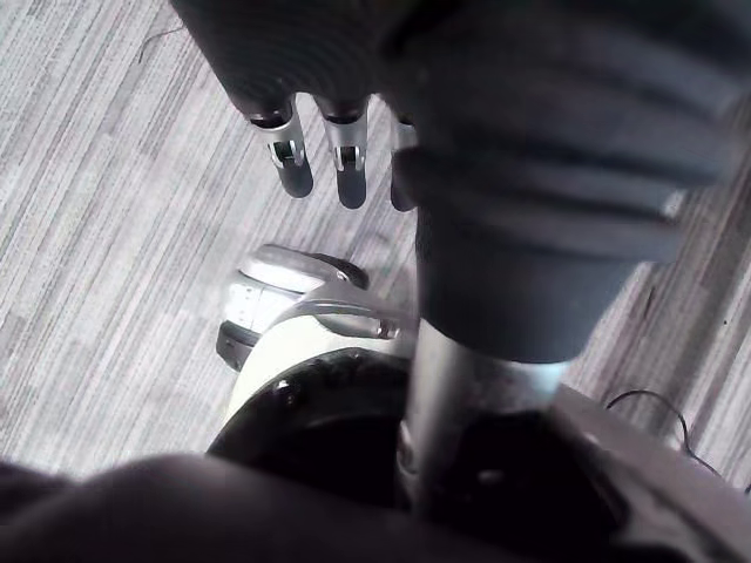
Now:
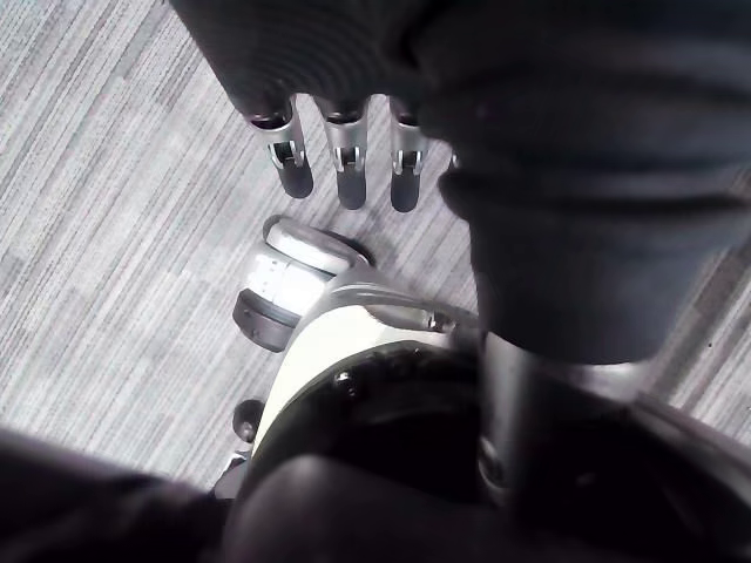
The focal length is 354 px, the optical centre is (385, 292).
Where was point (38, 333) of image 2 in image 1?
[44, 388]
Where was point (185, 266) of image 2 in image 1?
[182, 306]
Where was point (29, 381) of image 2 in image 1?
[38, 438]
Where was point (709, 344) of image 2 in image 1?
[724, 321]
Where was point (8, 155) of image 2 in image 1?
[6, 219]
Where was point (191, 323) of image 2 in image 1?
[192, 361]
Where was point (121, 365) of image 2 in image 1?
[126, 412]
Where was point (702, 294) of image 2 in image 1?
[706, 271]
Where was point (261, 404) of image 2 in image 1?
hidden
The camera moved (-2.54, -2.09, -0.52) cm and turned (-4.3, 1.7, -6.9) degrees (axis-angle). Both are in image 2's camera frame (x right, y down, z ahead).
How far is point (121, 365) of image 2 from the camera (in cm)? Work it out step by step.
In image 1: (126, 412)
Lens distortion: small
Without the rotation = (126, 412) rotated by (4.3, -1.7, 6.9) degrees = (104, 353)
Parallax in x = 104 - 121 = -17 px
Pixels from centre = 104 - 385 = -281 px
Depth = (focal length * move right - pixels from centre * move ahead) / parallax = (354 * (-2.54) - (-281) * (-0.52)) / (-17) = (-899.16 - 146.12) / (-17) = -1045.28 / (-17) = 61.5 cm
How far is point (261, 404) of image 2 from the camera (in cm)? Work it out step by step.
In image 1: hidden, so can't triangulate
Depth ~ 63.9 cm
